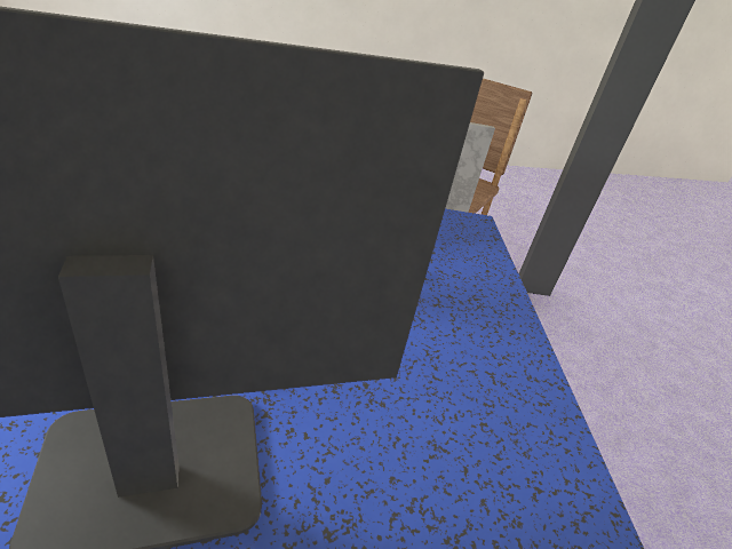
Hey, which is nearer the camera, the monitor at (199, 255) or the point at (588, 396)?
monitor at (199, 255)
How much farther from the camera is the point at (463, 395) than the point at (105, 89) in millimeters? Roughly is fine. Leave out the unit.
382
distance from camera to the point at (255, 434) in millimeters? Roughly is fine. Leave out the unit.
535
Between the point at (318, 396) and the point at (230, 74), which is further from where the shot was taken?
point at (318, 396)
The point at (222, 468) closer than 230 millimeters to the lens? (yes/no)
no
